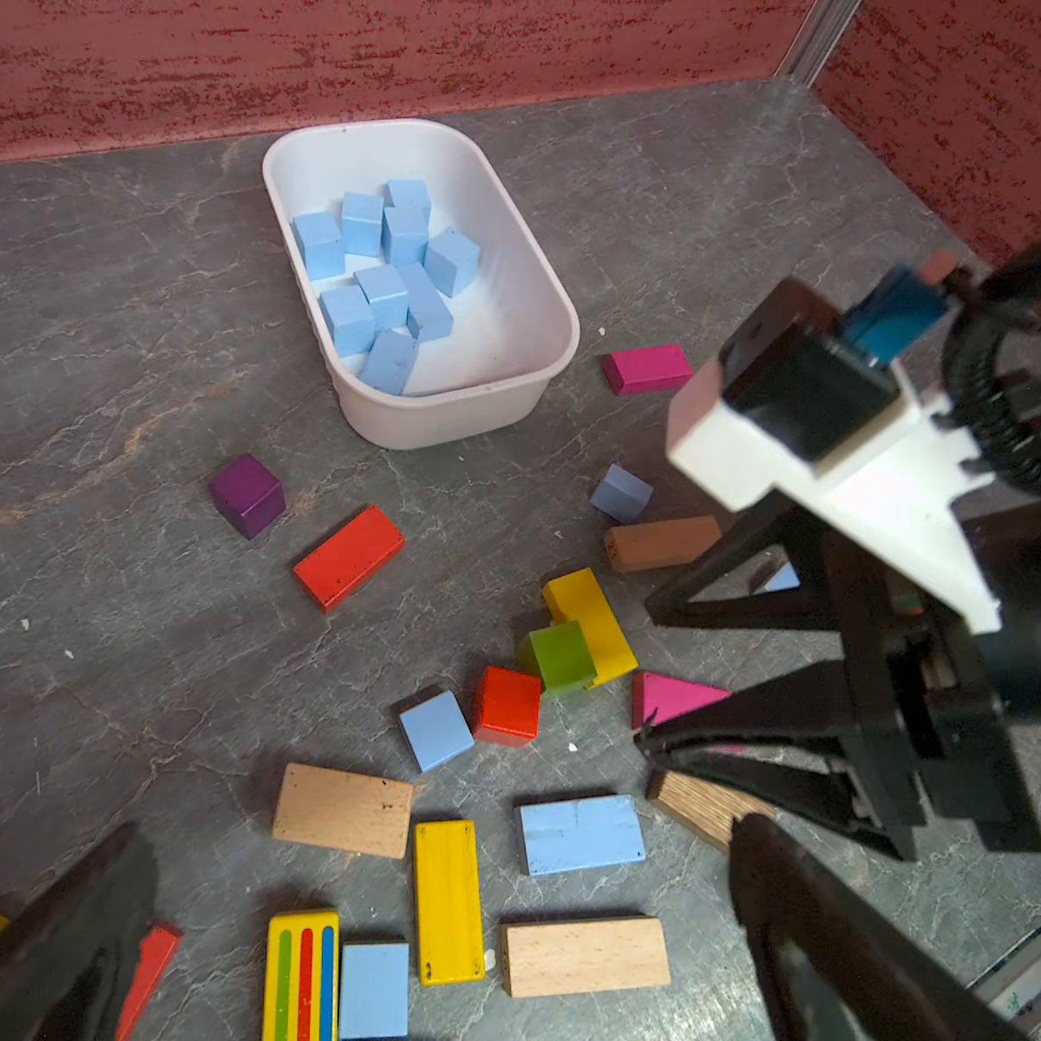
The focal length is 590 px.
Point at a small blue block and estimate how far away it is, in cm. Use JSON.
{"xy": [585, 833], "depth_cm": 28.8}
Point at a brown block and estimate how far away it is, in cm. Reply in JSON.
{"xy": [342, 811], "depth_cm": 26.3}
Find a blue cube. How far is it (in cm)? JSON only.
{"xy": [313, 225], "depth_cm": 42.7}
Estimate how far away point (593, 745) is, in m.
0.322
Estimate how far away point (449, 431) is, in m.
0.373
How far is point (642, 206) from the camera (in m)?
0.551
